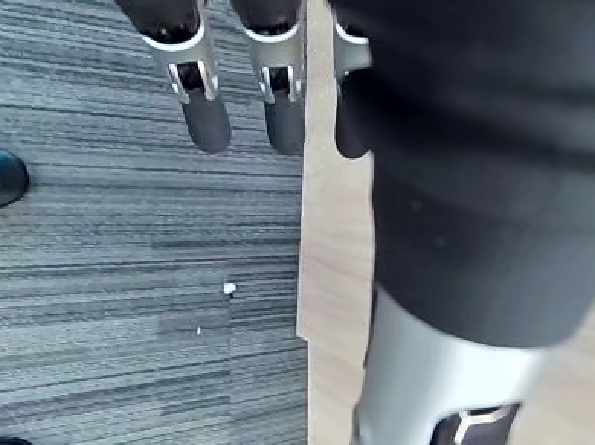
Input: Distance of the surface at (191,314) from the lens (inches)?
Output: 24.4 inches or so.
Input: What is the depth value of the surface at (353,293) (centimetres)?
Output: 59.4 centimetres, roughly.
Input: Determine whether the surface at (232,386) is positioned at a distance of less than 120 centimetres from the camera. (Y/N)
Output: Y.
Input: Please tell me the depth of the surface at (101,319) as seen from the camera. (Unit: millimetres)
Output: Depth: 579 millimetres.
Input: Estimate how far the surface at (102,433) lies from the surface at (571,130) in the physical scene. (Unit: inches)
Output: 25.6 inches or so.
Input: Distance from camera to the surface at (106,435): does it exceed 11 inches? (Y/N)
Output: Y.
